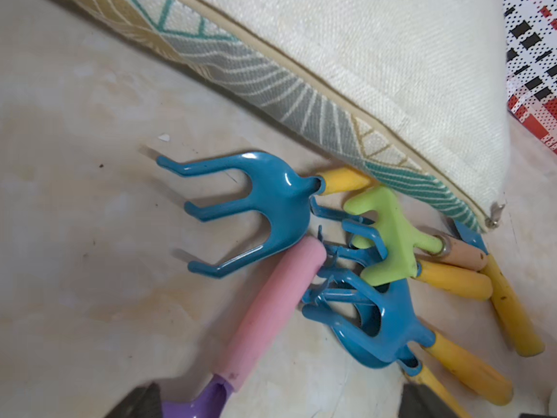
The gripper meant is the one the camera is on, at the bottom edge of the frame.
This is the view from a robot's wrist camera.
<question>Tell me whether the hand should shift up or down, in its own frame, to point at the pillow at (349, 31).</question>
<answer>Up</answer>
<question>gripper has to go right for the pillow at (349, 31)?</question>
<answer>Yes</answer>
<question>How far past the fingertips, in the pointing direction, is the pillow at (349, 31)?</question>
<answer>About 9.5 cm</answer>
